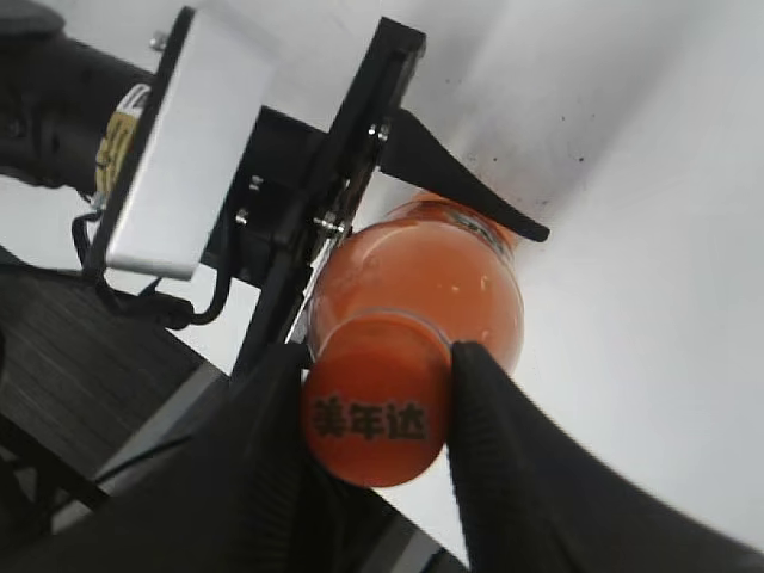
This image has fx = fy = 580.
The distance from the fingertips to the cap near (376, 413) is 1.8 centimeters.
